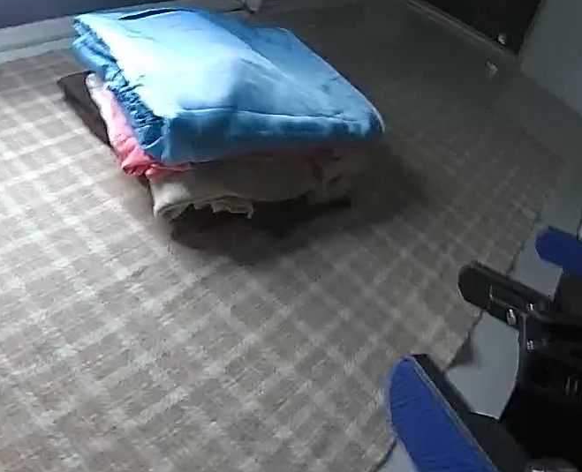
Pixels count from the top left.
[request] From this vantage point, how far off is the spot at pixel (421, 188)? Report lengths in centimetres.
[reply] 71 cm
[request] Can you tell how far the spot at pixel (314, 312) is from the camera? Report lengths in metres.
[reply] 0.48 m
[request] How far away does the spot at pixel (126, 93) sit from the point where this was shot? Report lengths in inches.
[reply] 19 in
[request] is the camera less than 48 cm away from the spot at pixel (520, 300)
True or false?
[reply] true
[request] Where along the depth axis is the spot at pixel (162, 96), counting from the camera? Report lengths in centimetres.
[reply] 45 cm
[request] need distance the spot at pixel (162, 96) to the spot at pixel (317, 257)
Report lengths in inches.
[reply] 8 in
